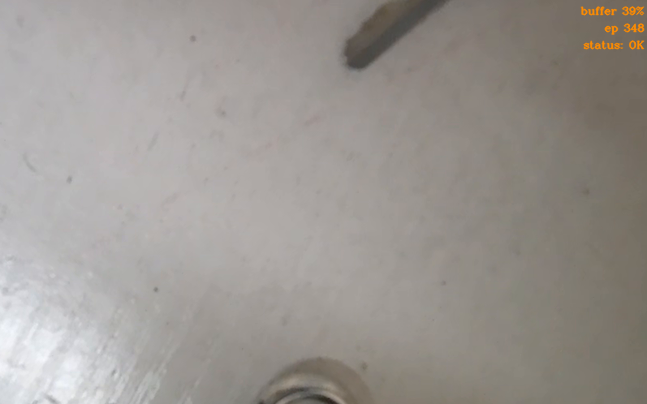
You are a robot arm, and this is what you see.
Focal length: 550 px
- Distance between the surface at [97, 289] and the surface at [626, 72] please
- Straight line: 9.0 centimeters.
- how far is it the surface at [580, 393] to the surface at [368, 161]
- The distance is about 5.1 centimeters.
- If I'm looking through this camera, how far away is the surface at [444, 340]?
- Somewhere near 9.5 centimeters.
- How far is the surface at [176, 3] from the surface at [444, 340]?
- My estimate is 6.7 centimeters.
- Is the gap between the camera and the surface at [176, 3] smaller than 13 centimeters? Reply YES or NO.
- YES
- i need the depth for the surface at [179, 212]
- Its depth is about 8.7 centimeters.
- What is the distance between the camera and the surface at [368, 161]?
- 9.2 centimeters from the camera.
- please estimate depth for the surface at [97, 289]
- Roughly 8.6 centimeters.
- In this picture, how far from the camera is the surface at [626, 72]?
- I'd estimate 9.8 centimeters.
